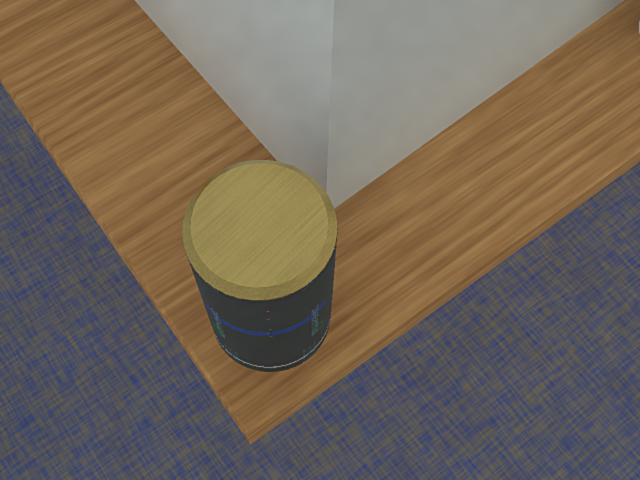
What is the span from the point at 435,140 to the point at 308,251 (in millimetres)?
193

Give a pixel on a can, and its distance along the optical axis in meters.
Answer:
(264,261), 0.334 meters

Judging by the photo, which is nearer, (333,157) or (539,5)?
(333,157)

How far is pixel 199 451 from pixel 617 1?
77.1 centimetres

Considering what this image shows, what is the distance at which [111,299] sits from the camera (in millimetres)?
1149

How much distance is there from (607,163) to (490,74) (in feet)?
0.30

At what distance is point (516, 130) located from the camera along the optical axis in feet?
1.66

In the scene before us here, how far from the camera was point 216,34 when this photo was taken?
44.5 centimetres

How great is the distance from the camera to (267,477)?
1052 mm

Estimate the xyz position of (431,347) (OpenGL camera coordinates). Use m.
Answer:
(0.155, -0.150, -1.126)

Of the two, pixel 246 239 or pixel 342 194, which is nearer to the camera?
pixel 246 239

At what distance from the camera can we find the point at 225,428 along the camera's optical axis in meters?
1.08

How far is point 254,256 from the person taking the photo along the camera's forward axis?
335 millimetres

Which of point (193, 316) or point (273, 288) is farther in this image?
point (193, 316)

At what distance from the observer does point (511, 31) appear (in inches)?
17.85

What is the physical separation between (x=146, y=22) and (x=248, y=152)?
0.398ft

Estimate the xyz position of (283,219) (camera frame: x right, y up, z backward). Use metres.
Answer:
(-0.015, 0.009, -0.342)

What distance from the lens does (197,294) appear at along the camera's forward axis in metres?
0.46
